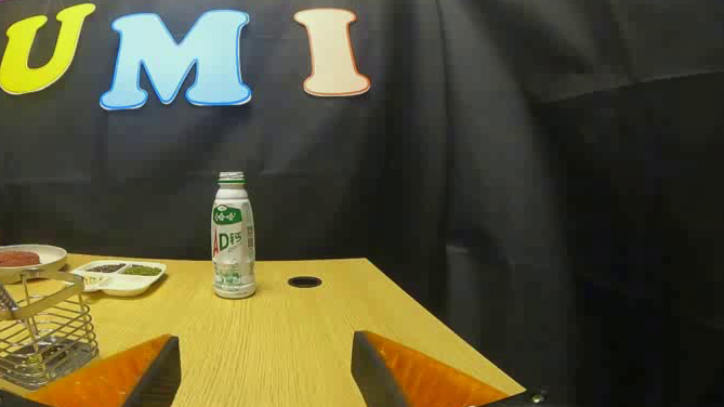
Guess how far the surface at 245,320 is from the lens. Depth: 37.8 centimeters.
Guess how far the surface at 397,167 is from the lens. Depth: 84.1 centimeters.
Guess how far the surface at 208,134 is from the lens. Depth: 70.0 centimeters.
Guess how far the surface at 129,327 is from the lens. Depth: 31.0 centimeters.
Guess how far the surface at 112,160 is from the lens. Depth: 62.7 centimeters.
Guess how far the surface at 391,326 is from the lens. Depth: 37.7 centimeters.
